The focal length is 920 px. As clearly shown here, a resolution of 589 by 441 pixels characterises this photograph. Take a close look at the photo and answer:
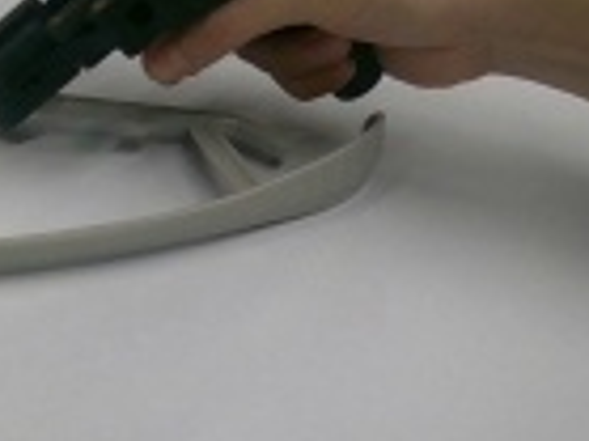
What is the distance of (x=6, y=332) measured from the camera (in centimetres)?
26.1

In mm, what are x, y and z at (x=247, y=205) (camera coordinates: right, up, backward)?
(-17, 5, -320)

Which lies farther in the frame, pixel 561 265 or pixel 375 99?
pixel 375 99

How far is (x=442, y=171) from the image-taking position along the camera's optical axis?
383 millimetres

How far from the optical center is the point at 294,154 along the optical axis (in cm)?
36.7

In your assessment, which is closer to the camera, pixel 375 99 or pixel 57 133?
pixel 57 133

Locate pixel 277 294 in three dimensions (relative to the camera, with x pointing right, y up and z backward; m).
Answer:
(-0.006, -0.024, -0.300)

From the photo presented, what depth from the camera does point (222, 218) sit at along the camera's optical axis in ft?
1.036

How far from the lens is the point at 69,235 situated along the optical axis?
0.289m

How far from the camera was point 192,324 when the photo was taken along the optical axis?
0.281 meters

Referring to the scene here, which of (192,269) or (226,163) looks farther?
(226,163)

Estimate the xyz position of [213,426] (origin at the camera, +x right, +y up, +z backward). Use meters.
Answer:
(-0.022, -0.056, -0.249)

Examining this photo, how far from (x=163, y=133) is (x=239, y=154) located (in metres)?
0.032

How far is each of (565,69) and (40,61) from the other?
0.589 feet

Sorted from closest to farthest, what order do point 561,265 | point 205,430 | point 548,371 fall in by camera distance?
point 205,430 → point 548,371 → point 561,265

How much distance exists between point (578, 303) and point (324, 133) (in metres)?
0.122

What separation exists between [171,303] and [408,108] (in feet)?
0.593

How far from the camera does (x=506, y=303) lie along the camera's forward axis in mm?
319

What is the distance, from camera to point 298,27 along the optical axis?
0.336m

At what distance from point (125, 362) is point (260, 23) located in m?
0.122

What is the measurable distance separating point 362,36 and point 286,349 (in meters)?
0.115

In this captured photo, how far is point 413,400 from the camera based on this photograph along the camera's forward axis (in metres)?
0.273

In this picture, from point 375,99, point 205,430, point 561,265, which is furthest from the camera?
point 375,99
